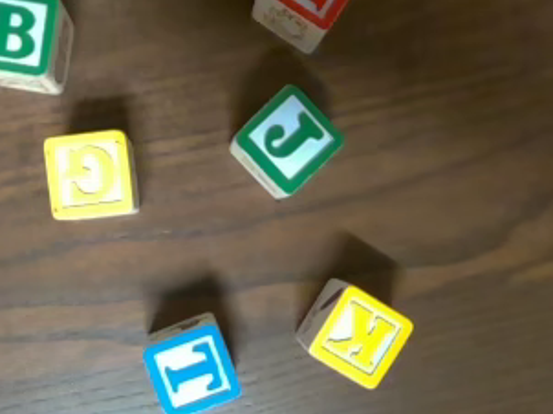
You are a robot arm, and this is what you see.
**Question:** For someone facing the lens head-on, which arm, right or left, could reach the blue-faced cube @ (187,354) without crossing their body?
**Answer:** Right.

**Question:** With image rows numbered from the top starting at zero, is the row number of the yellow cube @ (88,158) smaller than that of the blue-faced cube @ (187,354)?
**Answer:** Yes.

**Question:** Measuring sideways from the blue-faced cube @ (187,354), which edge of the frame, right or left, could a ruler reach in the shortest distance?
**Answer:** Left.

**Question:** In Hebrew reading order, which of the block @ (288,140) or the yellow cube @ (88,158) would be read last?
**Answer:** The yellow cube.

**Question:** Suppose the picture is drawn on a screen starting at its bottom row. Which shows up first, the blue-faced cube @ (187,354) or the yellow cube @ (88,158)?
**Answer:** The blue-faced cube.

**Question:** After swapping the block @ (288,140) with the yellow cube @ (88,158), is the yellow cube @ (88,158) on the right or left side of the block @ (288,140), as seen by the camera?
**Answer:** Right.

